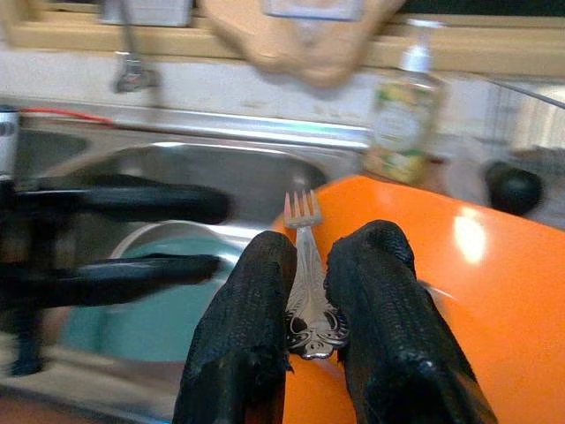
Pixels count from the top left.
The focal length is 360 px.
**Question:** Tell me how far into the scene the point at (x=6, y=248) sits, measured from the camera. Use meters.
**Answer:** 0.138

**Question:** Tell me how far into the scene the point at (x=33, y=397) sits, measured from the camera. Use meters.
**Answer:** 0.196

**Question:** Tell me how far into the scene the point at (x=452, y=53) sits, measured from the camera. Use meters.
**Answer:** 0.500

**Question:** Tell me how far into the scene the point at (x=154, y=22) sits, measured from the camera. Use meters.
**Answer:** 0.608

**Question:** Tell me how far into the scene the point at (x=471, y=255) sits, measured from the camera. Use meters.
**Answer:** 0.247

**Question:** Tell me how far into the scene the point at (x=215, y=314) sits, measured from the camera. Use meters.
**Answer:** 0.066

